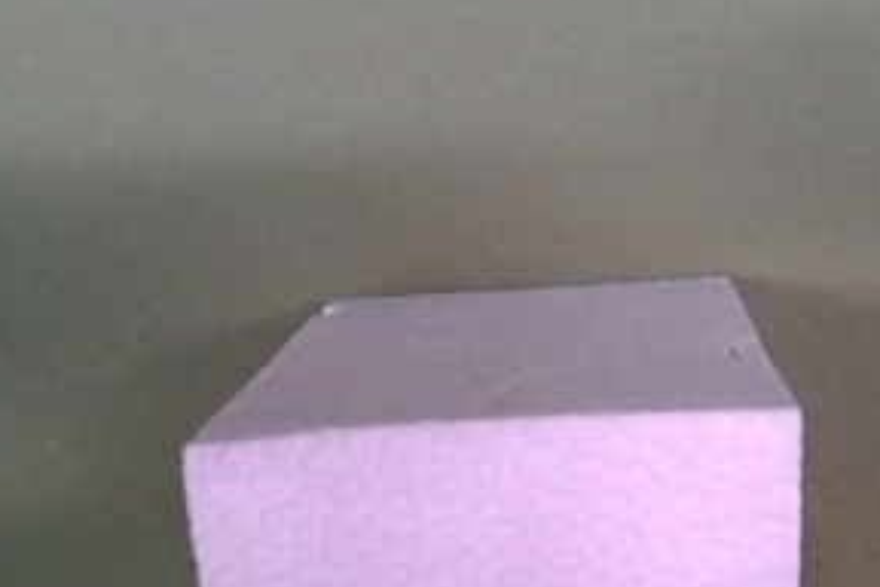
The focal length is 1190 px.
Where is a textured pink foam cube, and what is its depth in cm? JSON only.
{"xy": [469, 499], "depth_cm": 11.3}
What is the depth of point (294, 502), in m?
0.112
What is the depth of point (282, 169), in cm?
17.8
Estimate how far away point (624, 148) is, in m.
0.177
